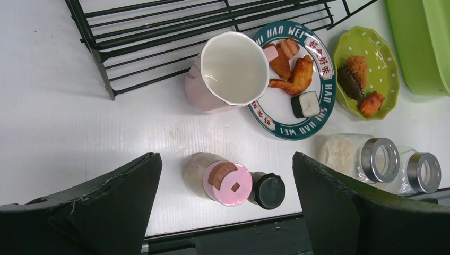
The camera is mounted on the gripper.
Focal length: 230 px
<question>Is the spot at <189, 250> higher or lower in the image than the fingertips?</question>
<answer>lower</answer>
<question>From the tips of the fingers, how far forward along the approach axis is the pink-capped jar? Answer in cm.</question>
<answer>3.4 centimeters</answer>
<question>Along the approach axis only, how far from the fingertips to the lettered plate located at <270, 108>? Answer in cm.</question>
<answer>19.5 centimeters</answer>
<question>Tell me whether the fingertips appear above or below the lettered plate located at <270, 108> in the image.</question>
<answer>below</answer>
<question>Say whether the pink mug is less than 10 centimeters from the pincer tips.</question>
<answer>no</answer>
